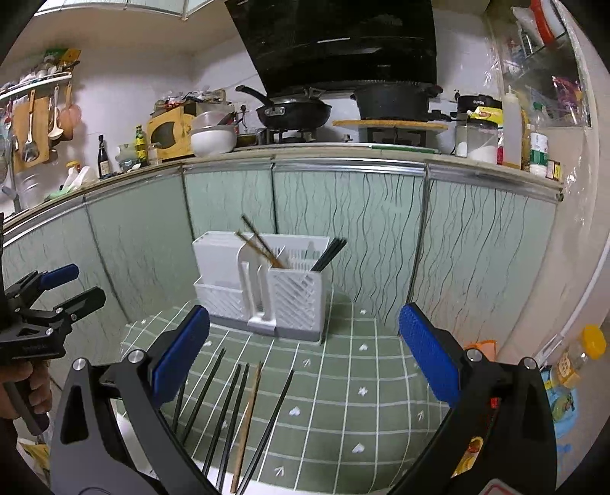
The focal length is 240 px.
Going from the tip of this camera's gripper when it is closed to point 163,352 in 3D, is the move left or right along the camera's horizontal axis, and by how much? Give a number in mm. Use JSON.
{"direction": "left", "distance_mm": 52}

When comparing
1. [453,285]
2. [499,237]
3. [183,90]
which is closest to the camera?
[499,237]

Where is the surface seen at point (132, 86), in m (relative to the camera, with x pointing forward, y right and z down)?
(0.883, -1.032, -0.953)

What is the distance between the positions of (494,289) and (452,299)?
5.63 inches

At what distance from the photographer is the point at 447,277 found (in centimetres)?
56.8

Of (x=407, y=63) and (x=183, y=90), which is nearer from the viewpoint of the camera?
(x=407, y=63)

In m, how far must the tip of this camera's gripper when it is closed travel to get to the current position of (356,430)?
0.26

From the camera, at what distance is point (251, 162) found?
2.334 ft

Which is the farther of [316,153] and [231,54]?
[231,54]

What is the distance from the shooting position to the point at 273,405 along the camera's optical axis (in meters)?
0.29

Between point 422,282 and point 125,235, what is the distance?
100.1 centimetres

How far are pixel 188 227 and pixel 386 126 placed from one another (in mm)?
900

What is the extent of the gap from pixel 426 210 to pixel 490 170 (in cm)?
21.4

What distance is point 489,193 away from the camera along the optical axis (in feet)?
1.44

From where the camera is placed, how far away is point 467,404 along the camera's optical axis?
0.04 meters

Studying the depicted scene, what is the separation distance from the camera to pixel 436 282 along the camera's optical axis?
0.59 meters

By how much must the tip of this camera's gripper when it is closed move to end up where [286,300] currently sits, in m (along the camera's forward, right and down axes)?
(0.242, -0.027, 0.057)

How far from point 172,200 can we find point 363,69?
1032mm

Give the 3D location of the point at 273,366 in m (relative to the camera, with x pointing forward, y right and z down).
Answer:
(0.358, -0.050, 0.211)

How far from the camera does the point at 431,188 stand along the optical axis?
0.51m

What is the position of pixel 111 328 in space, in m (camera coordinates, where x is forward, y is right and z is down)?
(0.616, -0.718, 0.318)

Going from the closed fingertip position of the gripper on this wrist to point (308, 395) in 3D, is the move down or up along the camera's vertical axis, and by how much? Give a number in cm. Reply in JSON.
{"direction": "down", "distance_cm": 19.8}

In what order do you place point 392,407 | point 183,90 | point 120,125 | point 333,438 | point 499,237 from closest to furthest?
point 333,438 < point 392,407 < point 499,237 < point 120,125 < point 183,90

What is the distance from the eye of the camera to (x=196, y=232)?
967mm

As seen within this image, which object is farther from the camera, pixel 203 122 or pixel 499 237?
pixel 203 122

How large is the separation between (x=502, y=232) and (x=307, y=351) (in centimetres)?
57.1

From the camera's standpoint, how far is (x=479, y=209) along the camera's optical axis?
46.7 centimetres
